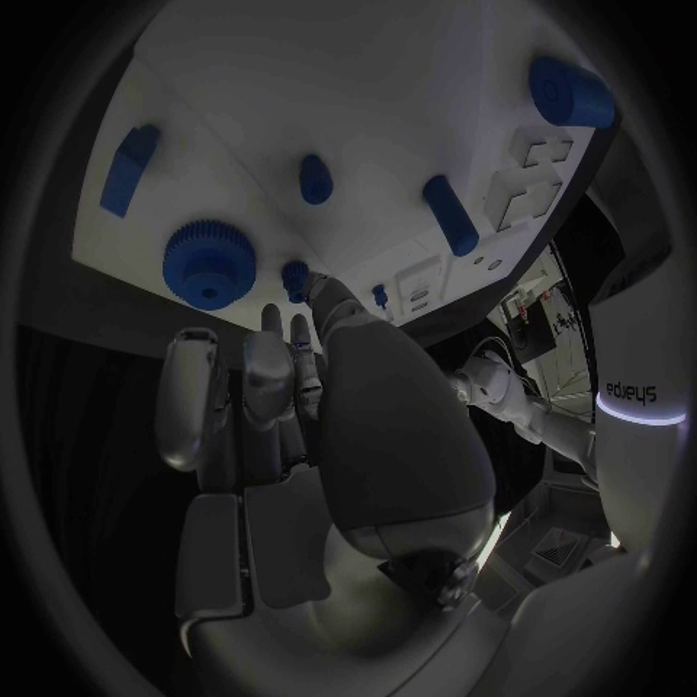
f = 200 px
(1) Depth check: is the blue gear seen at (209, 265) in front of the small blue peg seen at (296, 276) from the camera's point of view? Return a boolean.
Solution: true
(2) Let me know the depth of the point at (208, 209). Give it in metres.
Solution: The camera is 0.079 m from the point at (208, 209).
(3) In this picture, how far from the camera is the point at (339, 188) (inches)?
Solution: The camera is 3.3 in from the point at (339, 188).
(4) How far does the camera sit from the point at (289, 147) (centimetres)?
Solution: 6.0 cm from the camera.
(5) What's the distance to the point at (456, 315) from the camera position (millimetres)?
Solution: 431 mm from the camera.
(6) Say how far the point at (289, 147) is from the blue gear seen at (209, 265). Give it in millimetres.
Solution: roughly 69 mm
